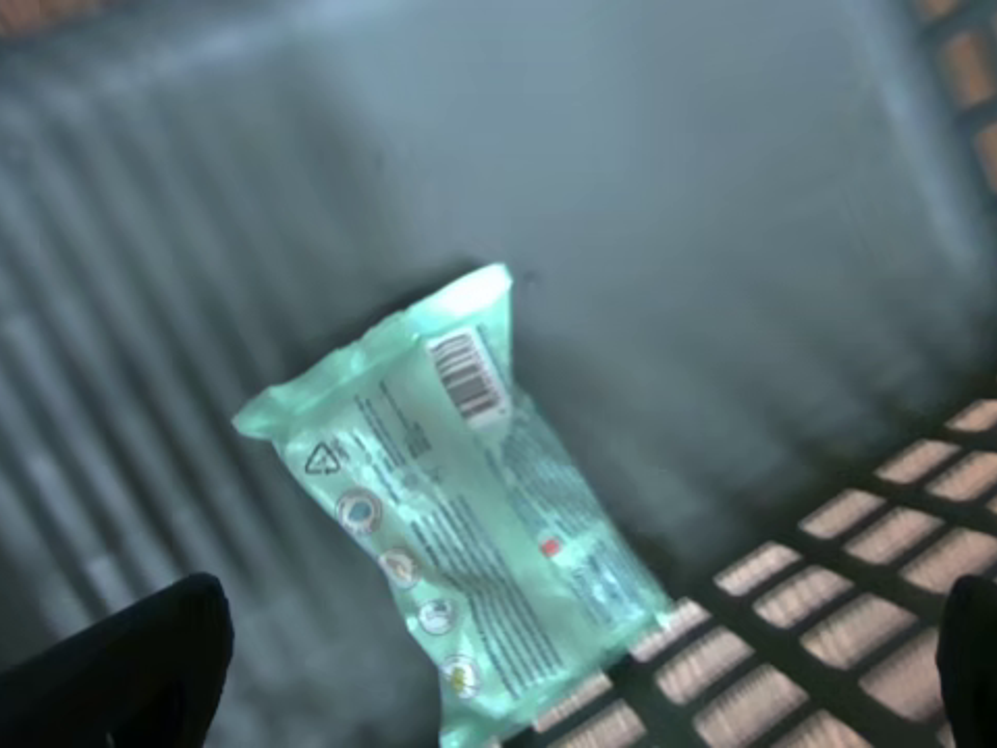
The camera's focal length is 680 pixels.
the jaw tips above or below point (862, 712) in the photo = Above.
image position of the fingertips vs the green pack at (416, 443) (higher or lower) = Lower.
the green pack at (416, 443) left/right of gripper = Left.
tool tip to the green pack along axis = 9 cm.
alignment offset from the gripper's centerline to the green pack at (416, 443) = Left by 4 cm, then down by 3 cm.
